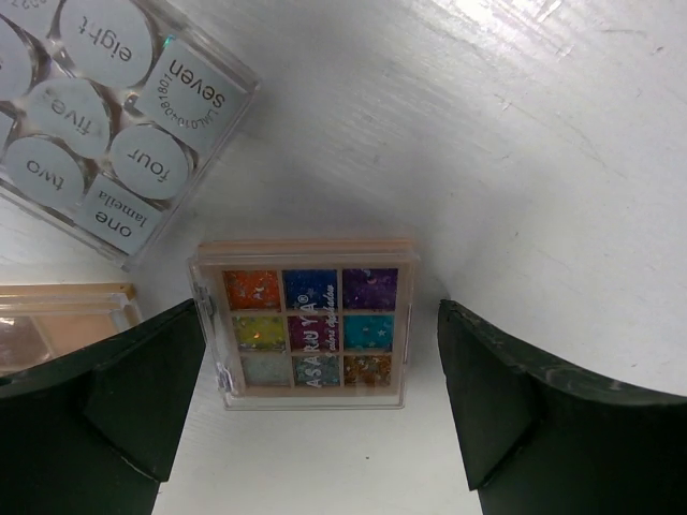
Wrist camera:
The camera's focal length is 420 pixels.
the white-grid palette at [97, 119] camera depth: 4.0 in
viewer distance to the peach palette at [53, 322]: 5.7 in
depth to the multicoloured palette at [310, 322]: 5.7 in
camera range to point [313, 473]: 8.2 in
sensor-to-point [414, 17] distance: 3.9 in
